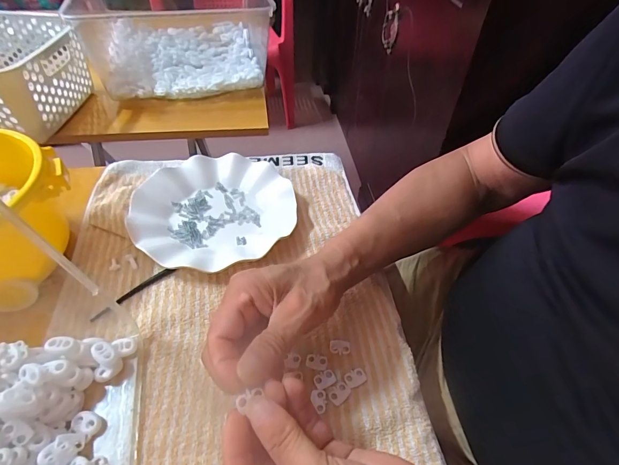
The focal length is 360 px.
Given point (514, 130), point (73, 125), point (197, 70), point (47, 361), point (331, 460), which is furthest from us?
point (197, 70)

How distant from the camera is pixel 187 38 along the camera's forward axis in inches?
31.48

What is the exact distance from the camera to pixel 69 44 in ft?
1.798

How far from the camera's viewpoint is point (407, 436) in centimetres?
28.1

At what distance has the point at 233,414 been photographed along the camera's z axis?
225mm

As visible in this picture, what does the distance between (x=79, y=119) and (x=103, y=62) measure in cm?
11.2

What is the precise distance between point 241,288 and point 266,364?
54mm

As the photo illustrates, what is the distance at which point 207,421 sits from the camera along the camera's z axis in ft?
0.928

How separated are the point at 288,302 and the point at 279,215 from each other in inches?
7.18

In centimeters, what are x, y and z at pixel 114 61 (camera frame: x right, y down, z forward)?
(-34.1, -29.9, 63.6)

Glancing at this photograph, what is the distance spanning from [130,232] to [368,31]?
94.1 cm

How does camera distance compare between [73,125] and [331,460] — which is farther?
[73,125]

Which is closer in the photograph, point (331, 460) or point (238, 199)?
point (331, 460)

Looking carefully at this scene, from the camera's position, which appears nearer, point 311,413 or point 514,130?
point 311,413

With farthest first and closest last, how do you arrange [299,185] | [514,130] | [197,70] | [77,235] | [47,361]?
[197,70] → [299,185] → [77,235] → [514,130] → [47,361]

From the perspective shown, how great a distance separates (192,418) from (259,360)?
0.099 meters

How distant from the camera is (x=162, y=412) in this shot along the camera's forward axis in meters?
0.287

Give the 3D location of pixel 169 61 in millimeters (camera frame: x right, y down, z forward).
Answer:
(-266, -325, 690)

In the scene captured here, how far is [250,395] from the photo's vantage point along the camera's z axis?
0.230m

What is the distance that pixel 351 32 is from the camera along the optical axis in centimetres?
159.3

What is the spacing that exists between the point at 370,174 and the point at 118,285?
1013mm

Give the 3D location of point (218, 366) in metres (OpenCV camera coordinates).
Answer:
(-0.059, 0.087, 0.236)

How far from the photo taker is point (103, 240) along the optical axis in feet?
1.322
